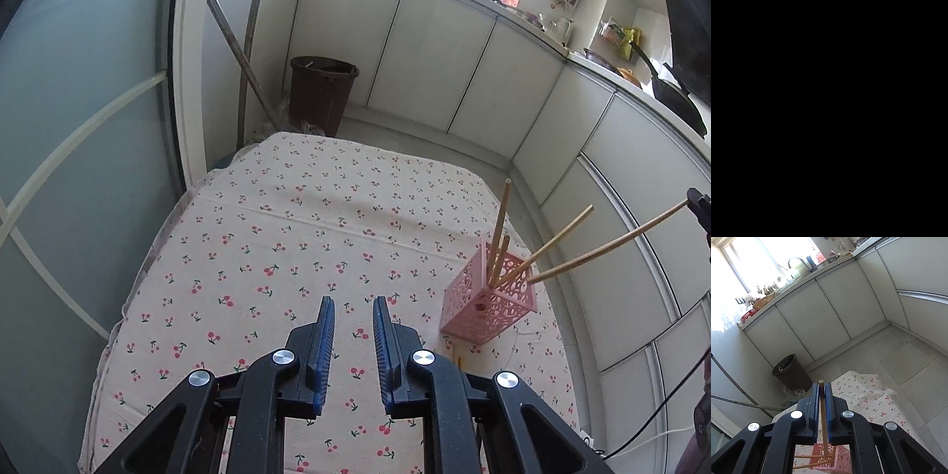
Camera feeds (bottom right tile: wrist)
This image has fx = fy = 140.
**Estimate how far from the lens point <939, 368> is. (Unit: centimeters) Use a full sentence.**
From the lens, point <939, 368> is about 62.1 centimeters away.

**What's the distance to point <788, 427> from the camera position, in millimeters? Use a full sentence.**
The depth of point <788, 427> is 65 millimeters.

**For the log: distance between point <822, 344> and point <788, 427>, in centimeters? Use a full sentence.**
The estimated distance from point <788, 427> to point <822, 344> is 123.3 centimeters.

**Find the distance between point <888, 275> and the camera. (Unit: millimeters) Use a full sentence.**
Point <888, 275> appears at a camera distance of 735 millimeters.

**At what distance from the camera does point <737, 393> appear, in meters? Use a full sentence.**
Point <737, 393> sits 0.725 meters from the camera.

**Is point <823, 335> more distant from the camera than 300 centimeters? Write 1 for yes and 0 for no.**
0

